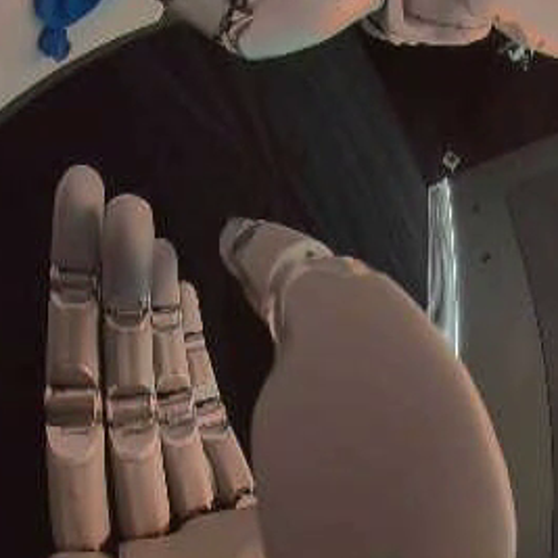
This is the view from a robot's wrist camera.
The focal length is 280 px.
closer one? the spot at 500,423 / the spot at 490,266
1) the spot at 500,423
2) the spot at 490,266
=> 1
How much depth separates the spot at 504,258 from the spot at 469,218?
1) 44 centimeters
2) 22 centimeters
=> 1
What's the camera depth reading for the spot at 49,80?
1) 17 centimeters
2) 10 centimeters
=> 1
